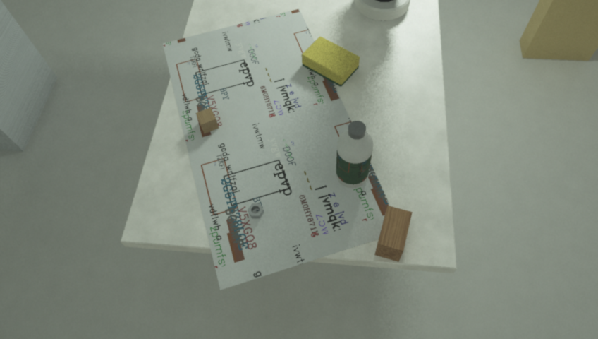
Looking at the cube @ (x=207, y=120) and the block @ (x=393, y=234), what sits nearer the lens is the block.
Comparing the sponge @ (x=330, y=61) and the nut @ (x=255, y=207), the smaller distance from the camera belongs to the nut.
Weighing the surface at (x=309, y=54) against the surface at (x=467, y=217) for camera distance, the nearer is the surface at (x=309, y=54).
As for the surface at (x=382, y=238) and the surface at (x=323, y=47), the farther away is the surface at (x=323, y=47).
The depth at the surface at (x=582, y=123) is 179cm.
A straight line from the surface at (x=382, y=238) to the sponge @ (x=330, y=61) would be 43cm long.
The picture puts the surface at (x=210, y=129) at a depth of 99cm.
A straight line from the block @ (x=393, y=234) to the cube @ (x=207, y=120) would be 44cm long.
